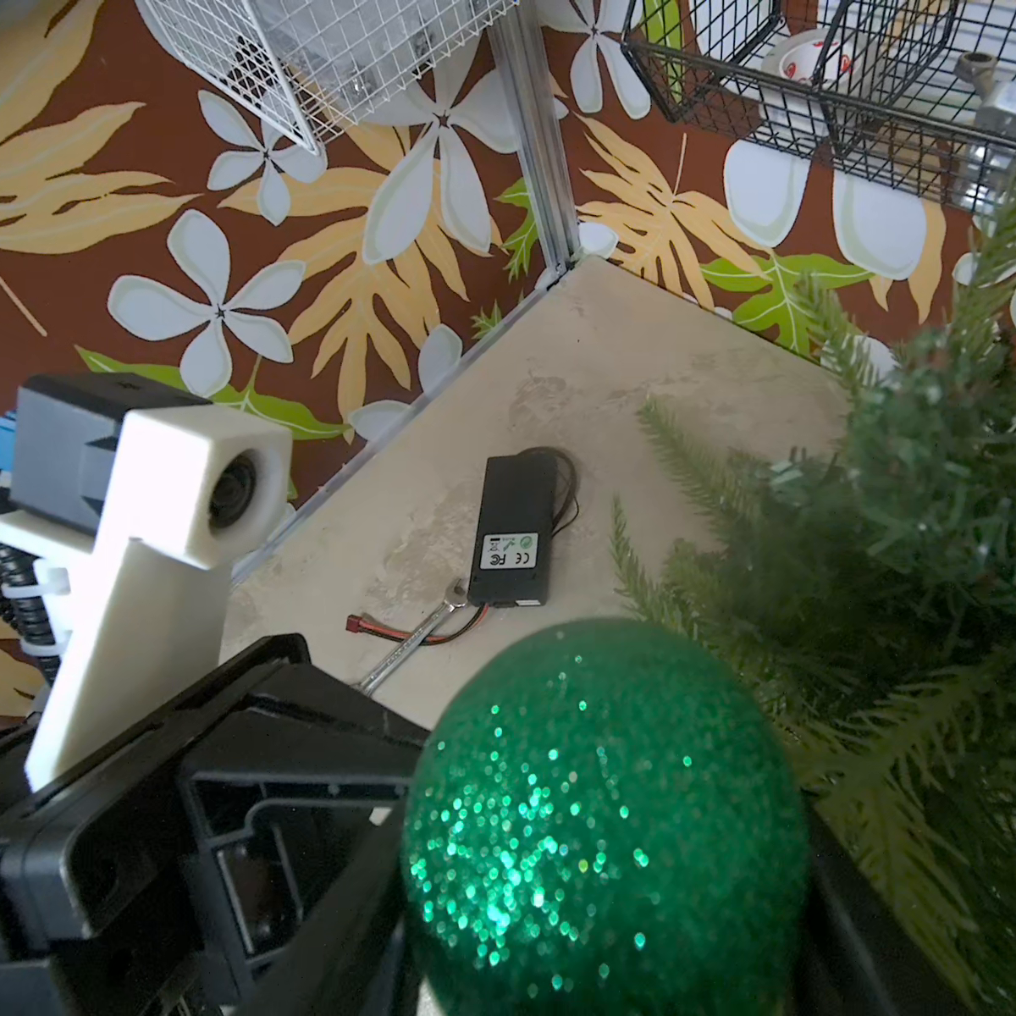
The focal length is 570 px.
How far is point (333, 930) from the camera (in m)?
0.06
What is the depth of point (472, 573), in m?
0.51
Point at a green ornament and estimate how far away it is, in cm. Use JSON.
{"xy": [609, 844], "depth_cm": 6.2}
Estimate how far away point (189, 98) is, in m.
0.41
